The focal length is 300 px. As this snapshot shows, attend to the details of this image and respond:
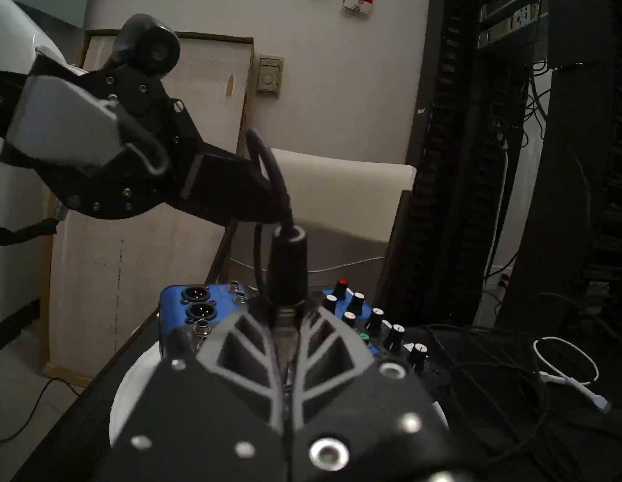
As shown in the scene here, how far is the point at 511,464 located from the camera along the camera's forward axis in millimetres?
195

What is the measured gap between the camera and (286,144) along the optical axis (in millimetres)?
1066

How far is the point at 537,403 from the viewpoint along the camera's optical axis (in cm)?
24.8

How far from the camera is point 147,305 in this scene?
93.3cm

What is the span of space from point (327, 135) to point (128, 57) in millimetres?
983

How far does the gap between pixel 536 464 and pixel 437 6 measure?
1.203 metres

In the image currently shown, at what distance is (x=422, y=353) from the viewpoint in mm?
217

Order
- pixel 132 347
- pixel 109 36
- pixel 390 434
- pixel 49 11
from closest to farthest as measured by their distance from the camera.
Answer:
pixel 390 434 → pixel 132 347 → pixel 49 11 → pixel 109 36

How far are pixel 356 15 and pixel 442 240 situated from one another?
2.758 feet

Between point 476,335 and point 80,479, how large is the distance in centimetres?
41.9

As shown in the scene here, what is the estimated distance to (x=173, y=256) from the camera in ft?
3.040

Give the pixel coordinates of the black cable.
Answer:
(270, 168)

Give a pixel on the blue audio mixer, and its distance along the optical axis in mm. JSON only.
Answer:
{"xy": [192, 300], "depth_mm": 221}

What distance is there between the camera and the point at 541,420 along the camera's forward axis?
21.2 cm

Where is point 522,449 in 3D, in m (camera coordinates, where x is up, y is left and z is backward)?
(-0.163, -0.168, -0.202)

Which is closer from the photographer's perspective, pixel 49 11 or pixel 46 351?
pixel 49 11

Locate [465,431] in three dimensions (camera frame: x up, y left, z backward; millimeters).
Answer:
(-153, -125, -225)

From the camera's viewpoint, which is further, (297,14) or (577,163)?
(297,14)

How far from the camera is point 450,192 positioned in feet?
3.338
